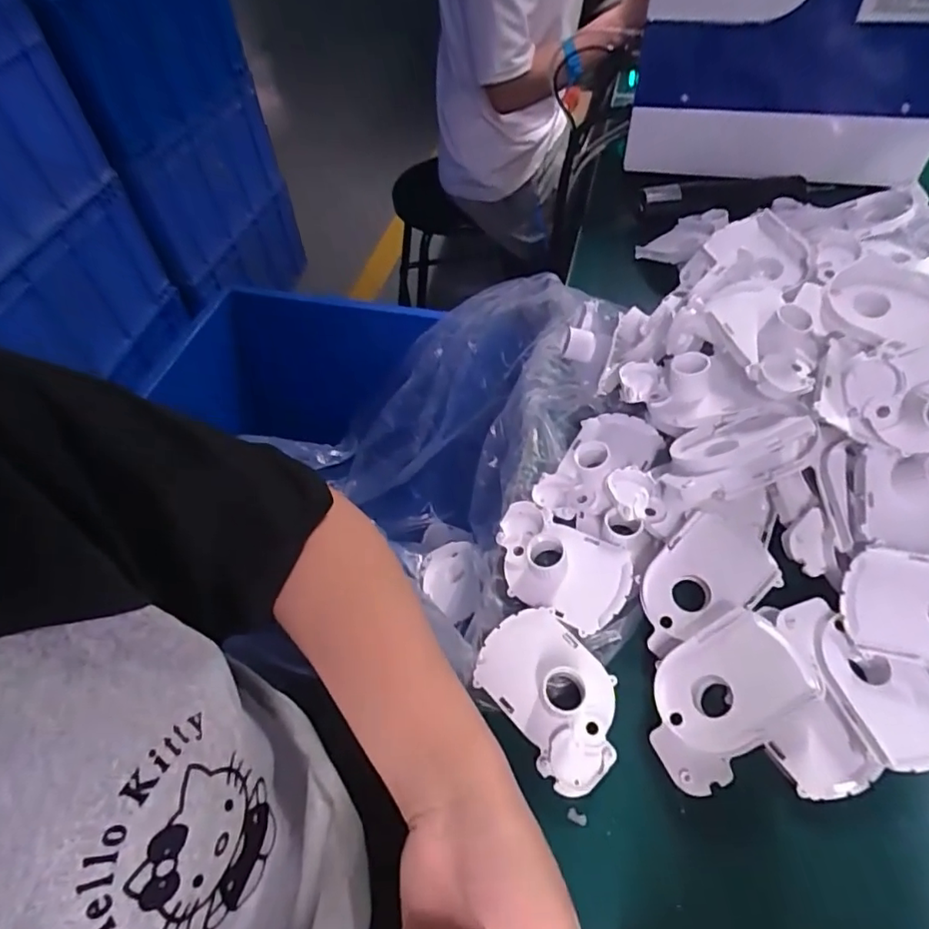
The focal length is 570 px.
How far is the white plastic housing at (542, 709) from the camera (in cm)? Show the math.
Edges: (500, 623), (609, 770)
True size: about 11.5 cm
Apparent size = sqrt((609 - 500)^2 + (770 - 623)^2) = 183 px
Depth = focal length * true size / apparent size = 570 * 11.5 / 183 = 35.8 cm
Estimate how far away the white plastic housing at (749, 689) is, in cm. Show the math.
Edges: (660, 760), (784, 639)
True size: about 10.2 cm
Apparent size = sqrt((784 - 660)^2 + (760 - 639)^2) = 173 px
Depth = focal length * true size / apparent size = 570 * 10.2 / 173 = 33.6 cm
